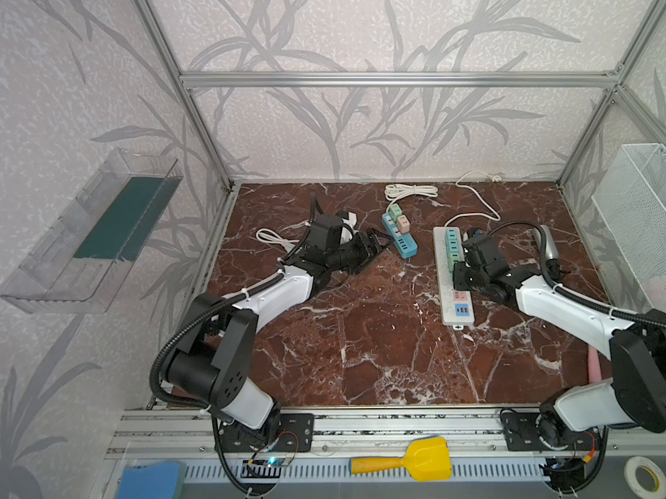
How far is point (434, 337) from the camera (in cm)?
89.9
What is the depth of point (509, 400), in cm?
80.2
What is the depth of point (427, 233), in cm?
111.0
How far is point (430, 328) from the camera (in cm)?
91.2
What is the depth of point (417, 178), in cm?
129.0
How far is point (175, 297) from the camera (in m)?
0.985
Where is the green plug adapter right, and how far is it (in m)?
(395, 211), 1.064 m
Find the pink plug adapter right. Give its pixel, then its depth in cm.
(403, 223), 103.6 cm
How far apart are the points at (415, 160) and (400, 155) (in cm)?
5.9
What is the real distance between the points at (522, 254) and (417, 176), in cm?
45.1
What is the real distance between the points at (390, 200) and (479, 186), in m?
0.323
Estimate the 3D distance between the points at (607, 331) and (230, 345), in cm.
50.1
